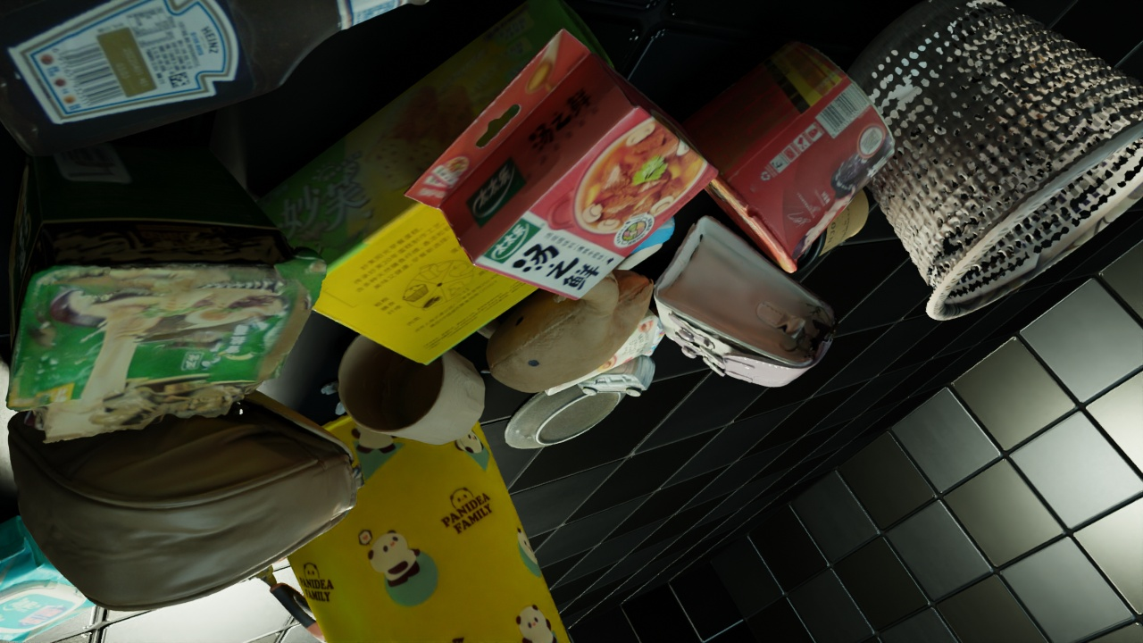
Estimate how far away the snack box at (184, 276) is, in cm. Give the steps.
Endpoints: (10, 278), (324, 278)
True size ≈ 14.5 cm
Apparent size = 324 − 10 = 314 px
Focal length ≈ 820 px
Depth = focal length × true size / apparent size = 820 × 14.5 / 314 = 37.9 cm
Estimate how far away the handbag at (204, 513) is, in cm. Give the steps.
Endpoints: (20, 515), (360, 483)
True size ≈ 19.4 cm
Apparent size = √((360 − 20)² + (515 − 483)²) = 342 px
Depth = focal length × true size / apparent size = 820 × 19.4 / 342 = 46.5 cm
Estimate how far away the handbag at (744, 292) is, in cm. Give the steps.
Endpoints: (670, 261), (811, 368)
True size ≈ 15.7 cm
Apparent size = √((811 − 670)² + (368 − 261)²) = 177 px
Depth = focal length × true size / apparent size = 820 × 15.7 / 177 = 72.7 cm
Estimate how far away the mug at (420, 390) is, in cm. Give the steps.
Endpoints: (338, 381), (485, 404)
True size ≈ 11.6 cm
Apparent size = √((485 − 338)² + (404 − 381)²) = 149 px
Depth = focal length × true size / apparent size = 820 × 11.6 / 149 = 63.8 cm
